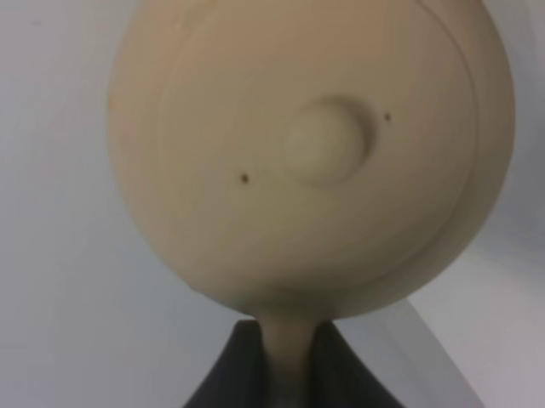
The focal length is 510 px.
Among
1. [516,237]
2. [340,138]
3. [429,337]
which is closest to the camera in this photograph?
[340,138]

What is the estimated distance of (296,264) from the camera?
0.106 meters

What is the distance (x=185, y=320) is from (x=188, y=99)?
215 mm

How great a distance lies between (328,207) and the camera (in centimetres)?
10.3

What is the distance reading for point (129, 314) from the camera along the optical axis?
0.969ft

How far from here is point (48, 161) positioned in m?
0.265

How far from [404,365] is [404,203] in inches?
8.99

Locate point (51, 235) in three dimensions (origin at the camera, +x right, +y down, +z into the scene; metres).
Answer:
(-0.121, 0.015, 0.279)

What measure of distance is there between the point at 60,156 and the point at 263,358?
198 mm

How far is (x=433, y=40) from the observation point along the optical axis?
3.93 inches

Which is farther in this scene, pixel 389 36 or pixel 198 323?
pixel 198 323

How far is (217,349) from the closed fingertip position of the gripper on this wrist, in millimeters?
183

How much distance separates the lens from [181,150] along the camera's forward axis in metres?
0.102

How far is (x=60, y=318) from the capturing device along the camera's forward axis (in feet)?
0.974

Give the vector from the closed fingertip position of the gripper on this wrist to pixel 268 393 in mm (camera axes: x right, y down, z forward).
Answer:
(-5, 7, -19)

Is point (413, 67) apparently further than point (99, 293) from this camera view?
No

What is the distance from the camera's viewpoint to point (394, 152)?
102 millimetres

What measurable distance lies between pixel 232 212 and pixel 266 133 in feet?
0.057

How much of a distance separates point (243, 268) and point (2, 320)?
0.815 ft

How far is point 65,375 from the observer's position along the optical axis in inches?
12.07

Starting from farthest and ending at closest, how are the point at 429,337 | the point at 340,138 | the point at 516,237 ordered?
the point at 429,337 > the point at 516,237 > the point at 340,138

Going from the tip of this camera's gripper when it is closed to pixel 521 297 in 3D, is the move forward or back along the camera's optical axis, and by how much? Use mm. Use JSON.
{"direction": "forward", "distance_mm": 83}

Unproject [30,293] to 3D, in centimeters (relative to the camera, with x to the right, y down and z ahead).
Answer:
(-13.8, 4.8, 29.2)

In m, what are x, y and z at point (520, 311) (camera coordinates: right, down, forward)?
(0.099, 0.042, 0.211)

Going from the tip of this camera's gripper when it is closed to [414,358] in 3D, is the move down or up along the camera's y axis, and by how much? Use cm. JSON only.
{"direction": "down", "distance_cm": 5.7}

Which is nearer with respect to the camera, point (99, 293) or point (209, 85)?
point (209, 85)
